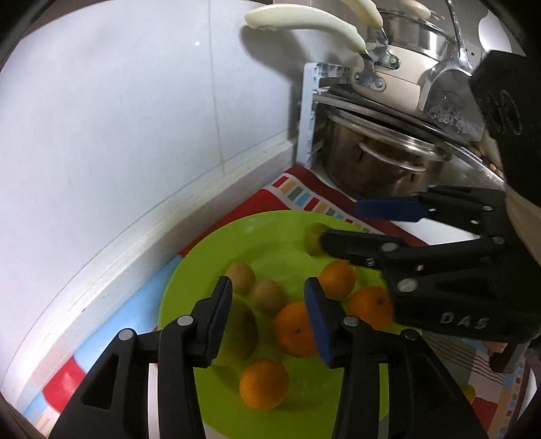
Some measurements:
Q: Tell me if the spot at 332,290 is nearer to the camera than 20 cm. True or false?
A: True
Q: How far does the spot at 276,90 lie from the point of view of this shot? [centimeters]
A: About 22 cm
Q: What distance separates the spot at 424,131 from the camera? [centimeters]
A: About 16 cm
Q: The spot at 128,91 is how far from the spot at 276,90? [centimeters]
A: About 18 cm
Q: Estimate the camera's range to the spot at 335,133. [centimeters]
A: About 23 cm
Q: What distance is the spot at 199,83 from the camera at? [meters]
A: About 0.14 m
